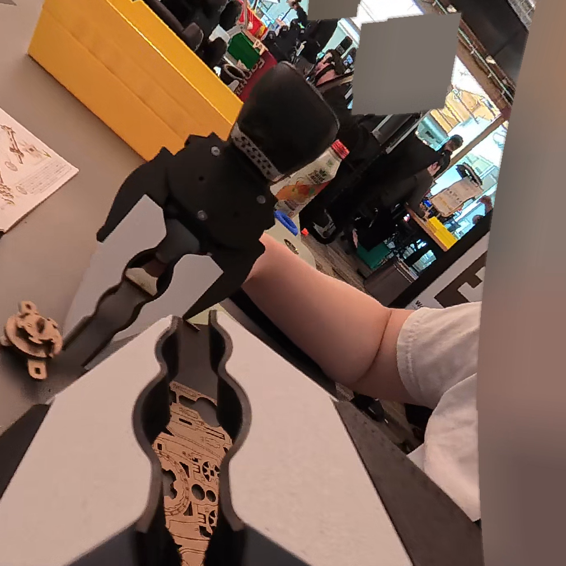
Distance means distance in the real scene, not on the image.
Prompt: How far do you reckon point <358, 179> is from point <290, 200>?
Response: around 150.3 cm

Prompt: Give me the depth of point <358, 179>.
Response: around 233.3 cm

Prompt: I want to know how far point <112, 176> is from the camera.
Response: around 46.5 cm

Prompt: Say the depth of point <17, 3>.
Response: around 61.2 cm

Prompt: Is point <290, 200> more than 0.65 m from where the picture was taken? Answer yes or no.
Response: yes

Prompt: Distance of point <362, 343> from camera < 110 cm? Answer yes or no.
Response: yes

